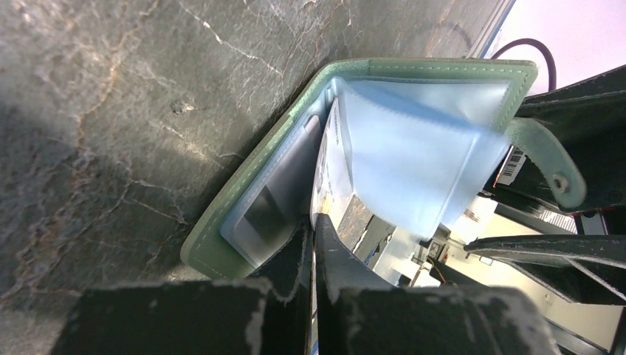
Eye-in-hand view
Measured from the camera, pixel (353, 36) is 13.3 centimetres away.
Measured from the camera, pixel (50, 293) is 7.1 centimetres away.
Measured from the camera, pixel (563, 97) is 14.2 centimetres away.
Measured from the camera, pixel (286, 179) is 12.3 centimetres away.
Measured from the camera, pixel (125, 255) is 8.3 centimetres away.
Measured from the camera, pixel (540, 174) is 28.5 centimetres away.
